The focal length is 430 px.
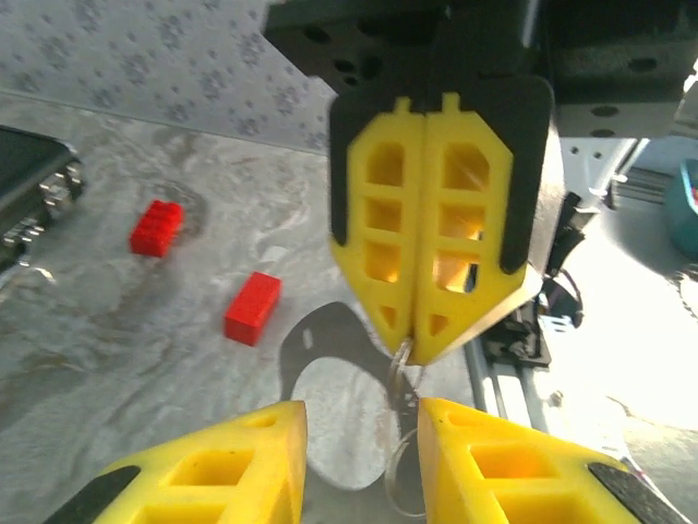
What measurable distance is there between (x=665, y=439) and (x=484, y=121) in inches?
17.59

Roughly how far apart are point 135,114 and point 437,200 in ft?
2.43

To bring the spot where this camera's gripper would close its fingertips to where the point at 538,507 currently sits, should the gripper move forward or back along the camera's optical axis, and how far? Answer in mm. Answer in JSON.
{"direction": "back", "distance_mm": 34}

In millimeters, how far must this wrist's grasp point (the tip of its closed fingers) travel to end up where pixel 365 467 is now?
257

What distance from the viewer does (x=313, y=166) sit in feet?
2.00

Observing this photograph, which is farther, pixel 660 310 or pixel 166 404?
pixel 660 310

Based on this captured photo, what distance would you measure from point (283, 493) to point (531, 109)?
0.272 feet

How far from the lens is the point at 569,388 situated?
41.5cm

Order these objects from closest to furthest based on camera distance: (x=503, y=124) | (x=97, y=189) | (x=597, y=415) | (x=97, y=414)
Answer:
1. (x=503, y=124)
2. (x=97, y=414)
3. (x=597, y=415)
4. (x=97, y=189)

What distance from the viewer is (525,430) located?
74mm

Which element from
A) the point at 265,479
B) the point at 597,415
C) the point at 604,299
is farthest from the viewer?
the point at 604,299

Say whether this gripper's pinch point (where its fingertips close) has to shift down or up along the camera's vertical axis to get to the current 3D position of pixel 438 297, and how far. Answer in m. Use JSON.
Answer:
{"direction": "up", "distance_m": 0.027}

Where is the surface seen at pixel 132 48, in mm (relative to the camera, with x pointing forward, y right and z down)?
(626, -328, -316)

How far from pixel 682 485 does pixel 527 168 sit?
42.5 cm

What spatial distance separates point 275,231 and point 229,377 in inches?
7.49

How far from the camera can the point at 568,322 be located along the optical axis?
482 millimetres

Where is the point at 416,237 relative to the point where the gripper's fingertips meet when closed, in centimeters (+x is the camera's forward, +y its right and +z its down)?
(0.8, 1.3, -4.1)

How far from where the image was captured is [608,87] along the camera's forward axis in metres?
0.11

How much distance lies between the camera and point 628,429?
0.39m

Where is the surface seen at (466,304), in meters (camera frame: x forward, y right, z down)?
(0.099, 0.026, 0.010)

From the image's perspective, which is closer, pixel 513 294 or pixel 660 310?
pixel 513 294

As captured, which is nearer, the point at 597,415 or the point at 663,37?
the point at 663,37

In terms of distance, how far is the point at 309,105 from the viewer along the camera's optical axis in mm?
673

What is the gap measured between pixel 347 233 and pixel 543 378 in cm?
38.0

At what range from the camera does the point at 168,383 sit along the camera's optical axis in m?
0.34

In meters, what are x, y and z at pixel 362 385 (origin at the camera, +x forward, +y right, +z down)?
(0.370, 0.007, 0.106)

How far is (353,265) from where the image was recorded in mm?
111
